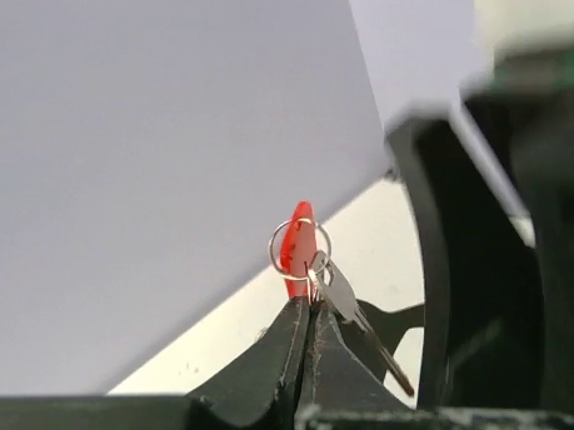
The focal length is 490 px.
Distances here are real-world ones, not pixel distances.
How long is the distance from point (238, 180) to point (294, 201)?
0.431ft

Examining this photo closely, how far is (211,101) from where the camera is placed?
0.777 metres

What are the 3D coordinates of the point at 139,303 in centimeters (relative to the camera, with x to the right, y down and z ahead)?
(-23.2, 14.0, 78.8)

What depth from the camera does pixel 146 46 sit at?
0.700m

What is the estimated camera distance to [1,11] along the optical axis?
597 millimetres

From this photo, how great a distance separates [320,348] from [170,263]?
2.393 ft

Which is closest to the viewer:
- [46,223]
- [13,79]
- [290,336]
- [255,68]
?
[290,336]

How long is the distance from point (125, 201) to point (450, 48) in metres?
0.552

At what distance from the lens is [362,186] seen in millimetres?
1021

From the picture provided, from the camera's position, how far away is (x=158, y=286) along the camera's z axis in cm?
80.1

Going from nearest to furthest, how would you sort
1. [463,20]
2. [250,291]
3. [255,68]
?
[463,20] → [255,68] → [250,291]

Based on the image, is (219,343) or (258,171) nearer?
(219,343)

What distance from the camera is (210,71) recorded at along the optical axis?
76.3 centimetres

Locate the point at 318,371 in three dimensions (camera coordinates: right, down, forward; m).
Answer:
(0.006, 0.029, 0.088)

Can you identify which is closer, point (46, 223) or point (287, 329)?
point (287, 329)

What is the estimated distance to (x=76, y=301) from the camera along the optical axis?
2.389ft

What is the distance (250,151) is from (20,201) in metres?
0.346

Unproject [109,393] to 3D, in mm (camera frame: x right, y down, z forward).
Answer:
(-283, 285, 786)

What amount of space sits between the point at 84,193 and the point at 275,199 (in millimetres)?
325

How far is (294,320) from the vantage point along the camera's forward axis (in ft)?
0.395

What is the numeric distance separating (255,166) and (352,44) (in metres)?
0.290

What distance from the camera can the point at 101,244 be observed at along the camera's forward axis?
729 millimetres

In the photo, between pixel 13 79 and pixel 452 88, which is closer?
pixel 13 79
